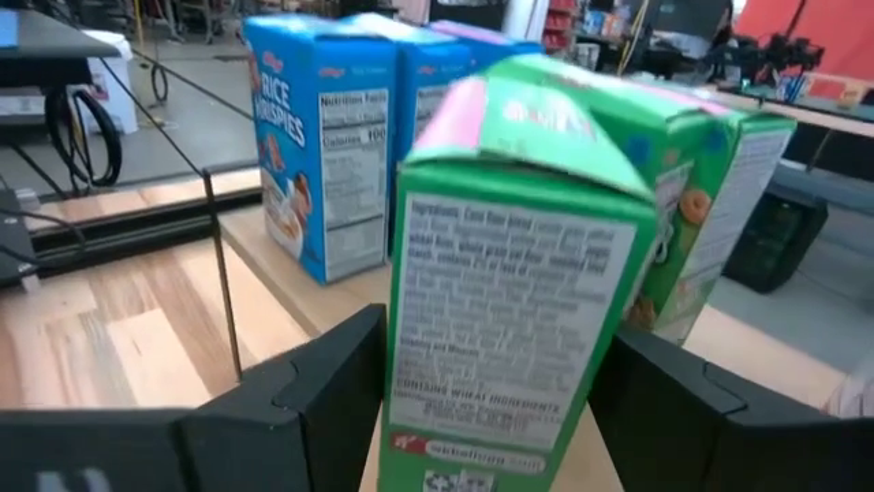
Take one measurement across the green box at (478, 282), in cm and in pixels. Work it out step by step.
Actual size ~ 4.5 cm
Edge pixels: (392, 277), (632, 292)
Size in the image = sqrt((632 - 392)**2 + (292 - 277)**2) = 240 px
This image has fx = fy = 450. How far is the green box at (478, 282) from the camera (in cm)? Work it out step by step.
Depth = focal length * actual size / size in the image = 450 * 4.5 / 240 = 8.4 cm
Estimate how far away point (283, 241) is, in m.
0.26
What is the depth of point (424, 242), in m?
0.08
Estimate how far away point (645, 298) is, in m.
0.18
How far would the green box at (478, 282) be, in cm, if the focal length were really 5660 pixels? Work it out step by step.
Depth = focal length * actual size / size in the image = 5660 * 4.5 / 240 = 106.1 cm
